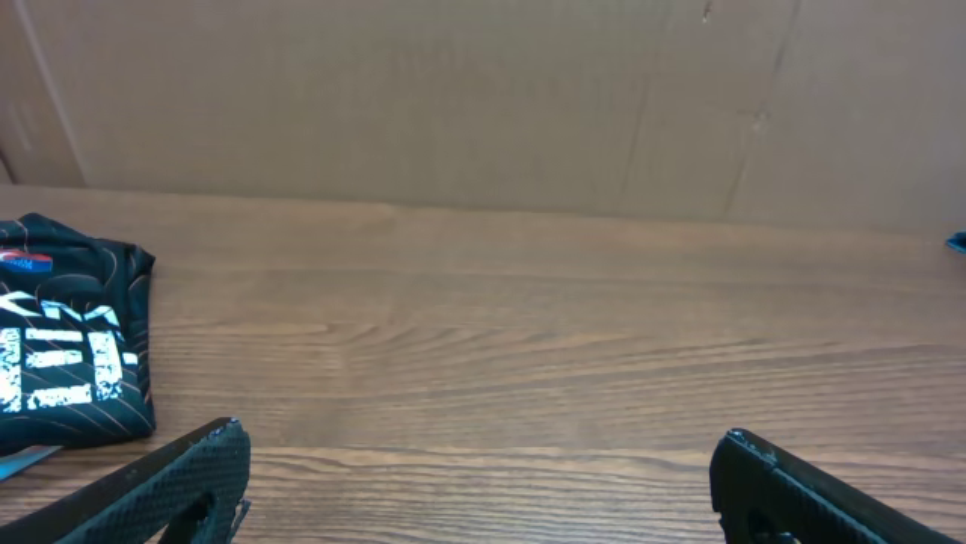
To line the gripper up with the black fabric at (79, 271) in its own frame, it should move 28.4cm to the left and 7.6cm down.
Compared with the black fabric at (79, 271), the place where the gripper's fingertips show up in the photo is lower.
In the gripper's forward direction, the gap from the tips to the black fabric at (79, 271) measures 23.5cm.
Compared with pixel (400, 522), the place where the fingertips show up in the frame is higher.
